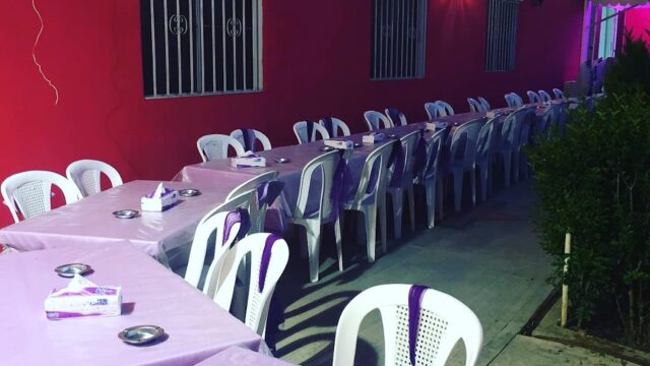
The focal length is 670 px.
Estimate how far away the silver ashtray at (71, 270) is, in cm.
219.5
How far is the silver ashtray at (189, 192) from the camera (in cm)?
350.9
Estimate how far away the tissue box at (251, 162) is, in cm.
428.1
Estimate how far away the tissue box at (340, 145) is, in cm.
501.2
